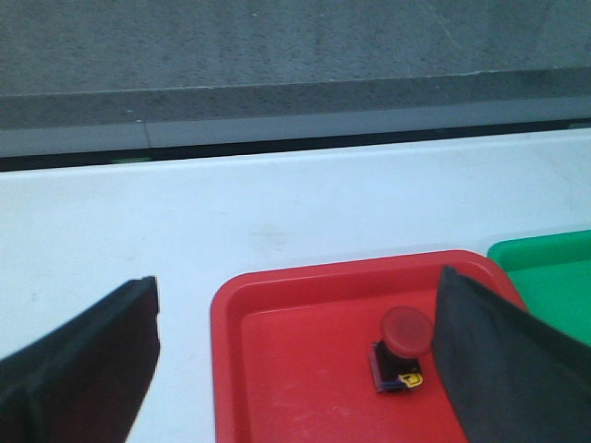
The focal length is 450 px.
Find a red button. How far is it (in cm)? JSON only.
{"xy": [407, 329], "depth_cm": 31.4}
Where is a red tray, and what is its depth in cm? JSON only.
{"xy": [294, 331], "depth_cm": 38.9}
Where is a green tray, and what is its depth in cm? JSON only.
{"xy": [548, 267], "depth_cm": 45.3}
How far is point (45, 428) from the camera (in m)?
0.06
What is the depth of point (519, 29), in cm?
57.8
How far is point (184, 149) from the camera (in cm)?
53.0
